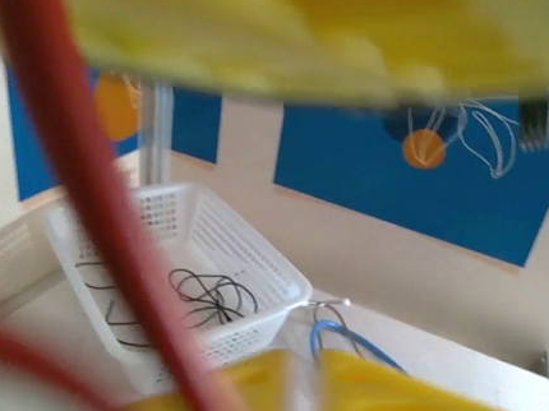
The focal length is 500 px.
**camera to the spot at (59, 407) distance pls
Tell me briefly.**
The depth of the spot at (59, 407) is 57.7 cm.

**How far back from the lens is the spot at (428, 240)? Answer in a sentence.**
The range from the camera to the spot at (428, 240) is 77.6 cm.

**How far off is the spot at (395, 393) from whoever took this picture? Answer in a sentence.**
As far as I can tell, the spot at (395, 393) is 7.3 cm from the camera.

**How far from the camera would you say the spot at (395, 392) is? Answer in a sentence.**
The estimated depth of the spot at (395, 392) from the camera is 7.3 cm.

**If I'm looking through this camera, how far away is the spot at (271, 346)? Answer in a sentence.**
The spot at (271, 346) has a depth from the camera of 69.9 cm.

